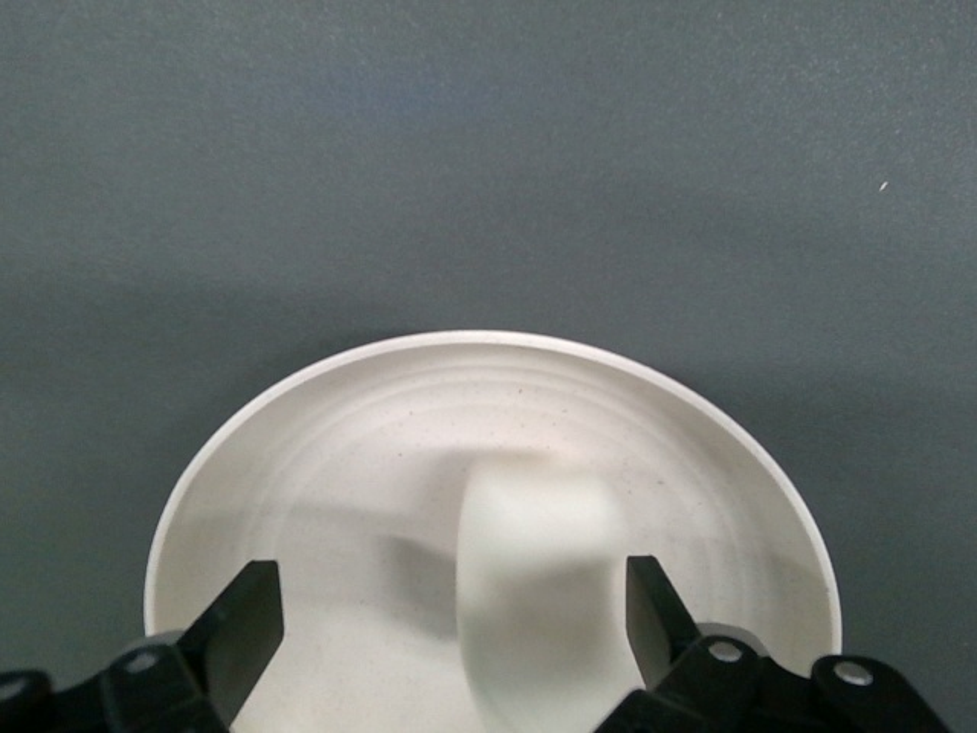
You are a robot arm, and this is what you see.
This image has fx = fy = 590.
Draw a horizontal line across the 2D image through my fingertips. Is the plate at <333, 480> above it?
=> yes
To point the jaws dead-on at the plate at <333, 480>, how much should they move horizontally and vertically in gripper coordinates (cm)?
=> left: 3.7 centimetres, up: 2.9 centimetres
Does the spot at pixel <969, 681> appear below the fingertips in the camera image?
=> yes
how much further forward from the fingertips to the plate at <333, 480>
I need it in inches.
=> 0.6 inches
